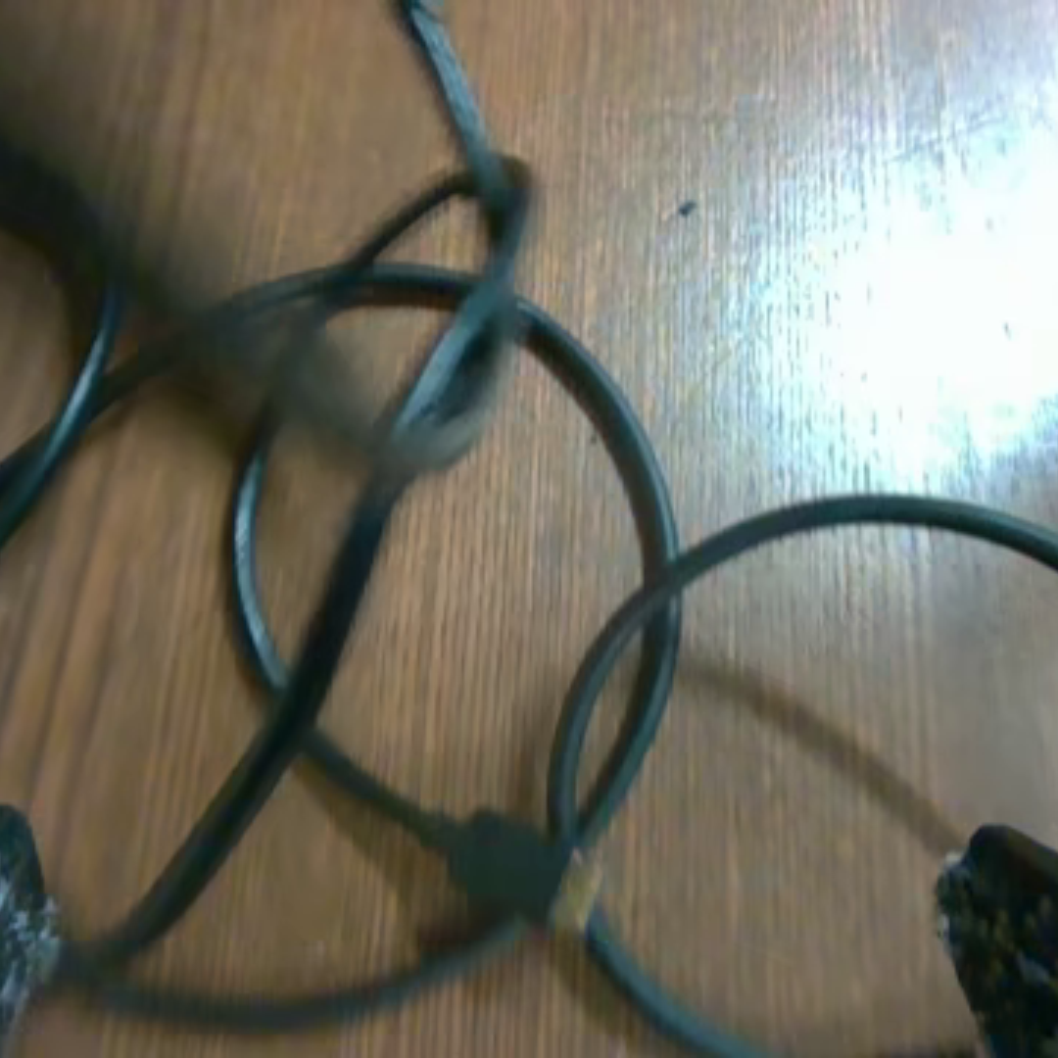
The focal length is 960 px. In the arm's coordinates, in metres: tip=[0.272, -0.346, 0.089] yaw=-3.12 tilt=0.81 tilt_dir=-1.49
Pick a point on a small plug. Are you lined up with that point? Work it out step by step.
Small plug: pixel (524, 877)
Spot straight below the gripper: (539, 873)
Error right in the picture ≈ -0.003 m
Error up in the picture ≈ -0.001 m
Picture right, in the arm's axes = (cos(yaw), sin(yaw)) = (cos(-3.12), sin(-3.12)) = (-1.000, -0.022)
Picture up, in the arm's axes = (-sin(yaw), cos(yaw)) = (0.022, -1.000)
Move = error right × picture right + error up × picture up = -0.003 × (-1.000, -0.022) + (-0.001) × (0.022, -1.000) = (0.003, 0.001) m
New position = tip + move = (0.272, -0.346) + (0.003, 0.001) = (0.275, -0.345) m
Length of the move = √(0.003² + 0.001²) = 0.003 m
Lined up (within 0.02 m)? 0.003 < 0.02, so yes
